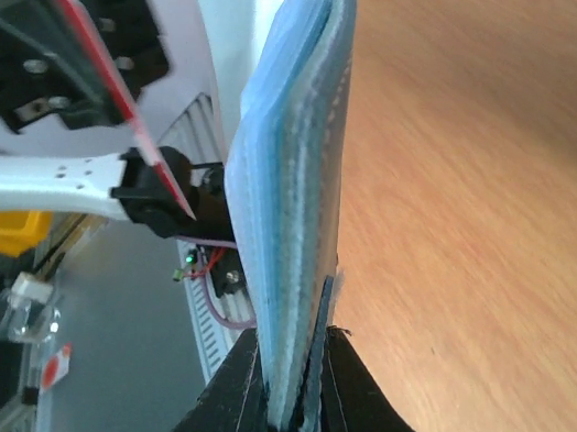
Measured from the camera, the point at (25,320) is 29.9 in away.
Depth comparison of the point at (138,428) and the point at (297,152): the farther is the point at (138,428).
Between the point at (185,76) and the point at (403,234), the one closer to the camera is the point at (403,234).
